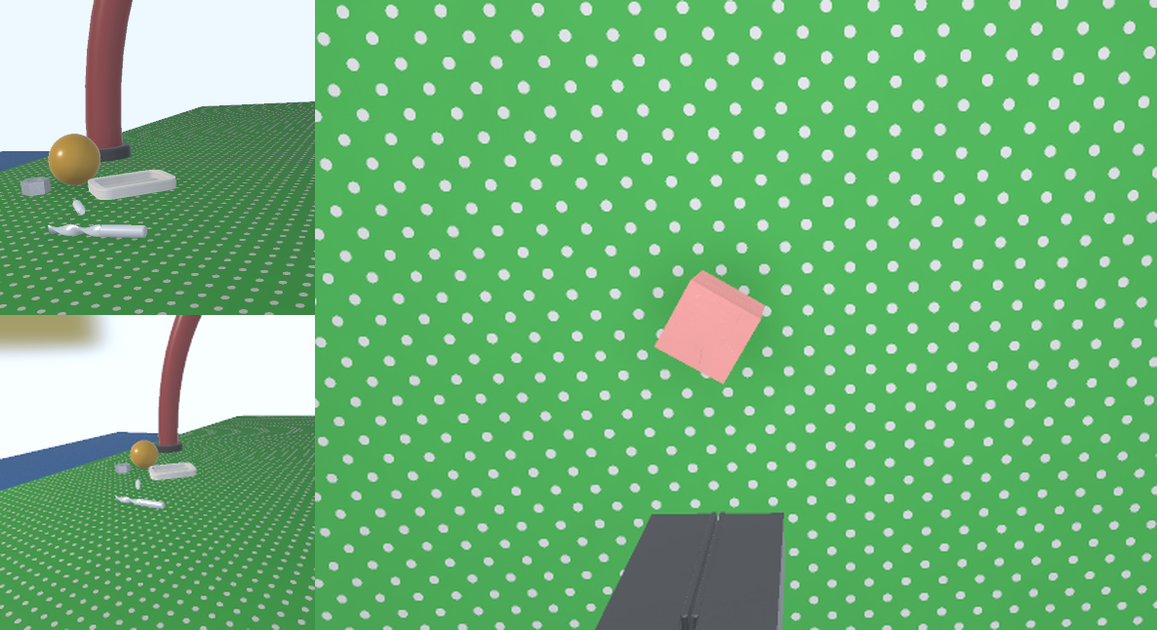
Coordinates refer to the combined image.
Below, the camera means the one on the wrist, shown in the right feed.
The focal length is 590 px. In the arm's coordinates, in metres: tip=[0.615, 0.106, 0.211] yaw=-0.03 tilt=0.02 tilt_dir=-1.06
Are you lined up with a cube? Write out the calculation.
Cube: pixel (710, 326)
Where the gripper would land: (764, 332)
Gap right in the picture ≈ -0.023 m
Gap up in the picture ≈ 0.011 m
Picture right, in the arm's axes = (cos(yaw), sin(yaw)) = (cos(-0.03), sin(-0.03)) = (1.000, -0.030)
Picture up, in the arm's axes = (-sin(yaw), cos(yaw)) = (0.030, 1.000)
Move = gap right · picture right + gap up · picture up = -0.023 · (1.000, -0.030) + 0.011 · (0.030, 1.000) = (-0.023, 0.012) m
New position = tip + move = (0.615, 0.106) + (-0.023, 0.012) = (0.592, 0.118) m
Length of the move = √((-0.023)² + 0.012²) = 0.026 m
Lined up (within 0.02 m)? 0.026 ≥ 0.02, so no
